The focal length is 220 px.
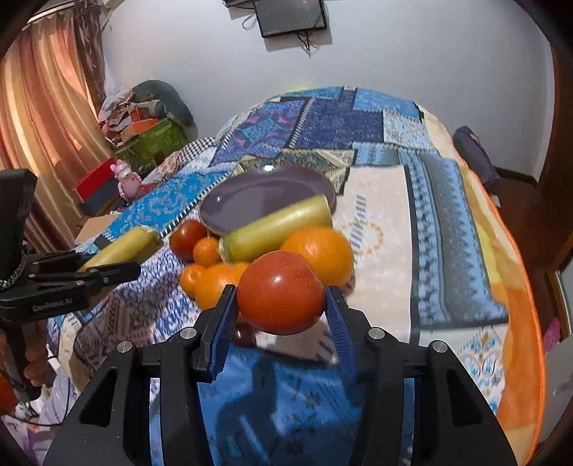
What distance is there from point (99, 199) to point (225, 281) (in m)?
1.076

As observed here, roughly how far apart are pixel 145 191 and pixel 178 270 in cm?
82.4

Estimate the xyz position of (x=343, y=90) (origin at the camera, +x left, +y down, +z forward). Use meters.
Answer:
(-0.205, -0.475, 0.580)

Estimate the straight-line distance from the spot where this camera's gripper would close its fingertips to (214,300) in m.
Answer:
0.062

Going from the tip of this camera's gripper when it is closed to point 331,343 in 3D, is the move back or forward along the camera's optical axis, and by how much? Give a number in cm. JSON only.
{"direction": "forward", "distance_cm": 2.3}

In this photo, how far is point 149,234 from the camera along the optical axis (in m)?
0.187

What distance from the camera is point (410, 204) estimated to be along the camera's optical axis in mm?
227

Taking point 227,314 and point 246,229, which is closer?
point 227,314

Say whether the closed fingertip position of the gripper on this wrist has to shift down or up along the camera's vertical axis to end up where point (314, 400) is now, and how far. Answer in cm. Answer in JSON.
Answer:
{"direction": "down", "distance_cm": 7.2}

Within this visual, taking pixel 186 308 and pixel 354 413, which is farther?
pixel 186 308

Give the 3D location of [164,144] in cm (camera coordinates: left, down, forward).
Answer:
(84.3, -68.4, 136.4)

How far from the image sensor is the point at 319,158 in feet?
1.340

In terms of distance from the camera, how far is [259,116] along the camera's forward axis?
0.575 metres

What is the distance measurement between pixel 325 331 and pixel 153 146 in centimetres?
161.2

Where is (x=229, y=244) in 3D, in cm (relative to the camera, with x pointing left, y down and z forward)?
(4.8, 0.7, 20.5)

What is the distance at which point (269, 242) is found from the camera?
0.202m

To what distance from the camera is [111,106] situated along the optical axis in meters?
1.245

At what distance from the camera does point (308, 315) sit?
9.7 centimetres

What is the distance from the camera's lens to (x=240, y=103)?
1.330 m

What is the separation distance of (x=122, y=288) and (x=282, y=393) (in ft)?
0.685

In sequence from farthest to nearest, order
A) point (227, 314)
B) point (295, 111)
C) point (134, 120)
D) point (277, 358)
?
point (134, 120), point (295, 111), point (277, 358), point (227, 314)

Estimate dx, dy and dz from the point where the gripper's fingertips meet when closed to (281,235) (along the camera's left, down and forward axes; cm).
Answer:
(0.0, -3.8, 7.2)

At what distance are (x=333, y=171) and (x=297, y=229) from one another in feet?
0.623

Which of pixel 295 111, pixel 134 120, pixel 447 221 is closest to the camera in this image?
pixel 447 221

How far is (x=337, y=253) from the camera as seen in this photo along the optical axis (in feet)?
0.527

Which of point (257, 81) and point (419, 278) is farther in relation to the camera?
point (257, 81)

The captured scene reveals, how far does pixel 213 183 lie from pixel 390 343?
0.414 metres
